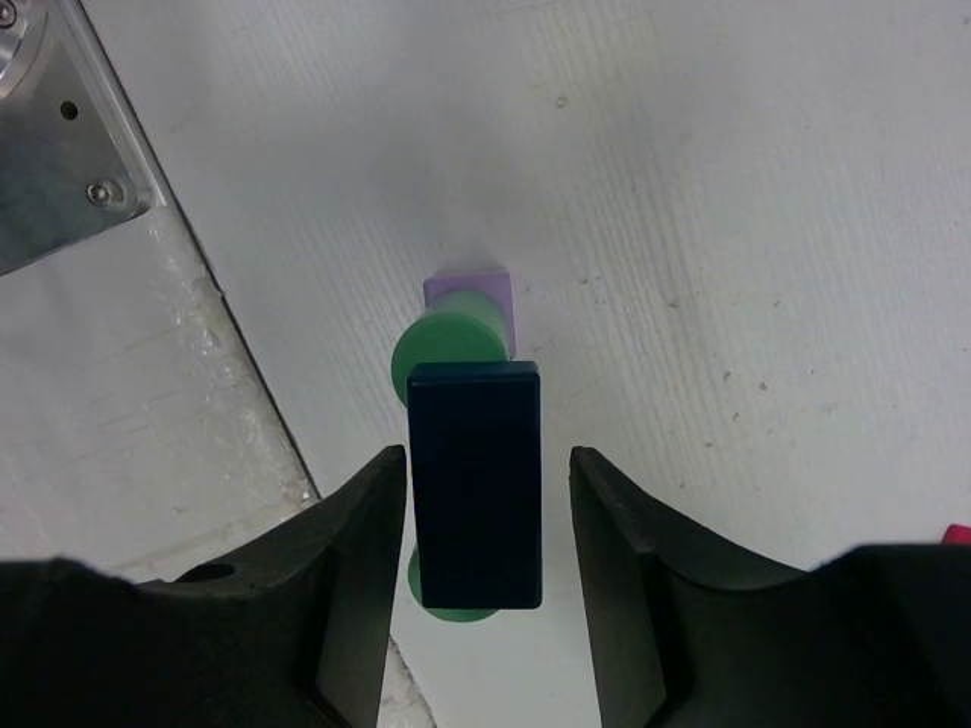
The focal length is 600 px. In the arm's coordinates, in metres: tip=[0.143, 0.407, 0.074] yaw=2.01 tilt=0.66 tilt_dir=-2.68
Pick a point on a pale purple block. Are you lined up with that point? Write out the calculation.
Pale purple block: pixel (493, 279)
Going straight down, the gripper lands at: (491, 445)
Error right in the image ≈ -0.002 m
Error up in the image ≈ 0.035 m
Image right, in the arm's axes = (cos(yaw), sin(yaw)) = (cos(2.01), sin(2.01)) = (-0.425, 0.905)
Image up, in the arm's axes = (-sin(yaw), cos(yaw)) = (-0.905, -0.425)
Move = error right × image right + error up × image up = -0.002 × (-0.425, 0.905) + 0.035 × (-0.905, -0.425) = (-0.031, -0.017) m
Goal = tip + move = (0.143, 0.407) + (-0.031, -0.017) = (0.112, 0.390) m
Length of the move = √((-0.031)² + (-0.017)²) = 0.035 m
Lined up (within 0.02 m)? 0.035 ≥ 0.02, so no
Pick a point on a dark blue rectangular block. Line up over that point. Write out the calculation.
Dark blue rectangular block: pixel (474, 413)
Going straight down, the gripper lands at: (491, 445)
Error right in the image ≈ -0.003 m
Error up in the image ≈ 0.012 m
Image right, in the arm's axes = (cos(yaw), sin(yaw)) = (cos(2.01), sin(2.01)) = (-0.425, 0.905)
Image up, in the arm's axes = (-sin(yaw), cos(yaw)) = (-0.905, -0.425)
Move = error right × image right + error up × image up = -0.003 × (-0.425, 0.905) + 0.012 × (-0.905, -0.425) = (-0.010, -0.008) m
Goal = tip + move = (0.143, 0.407) + (-0.010, -0.008) = (0.133, 0.399) m
Length of the move = √((-0.010)² + (-0.008)²) = 0.013 m
Already lined up (within 0.02 m)? 0.013 < 0.02, so yes
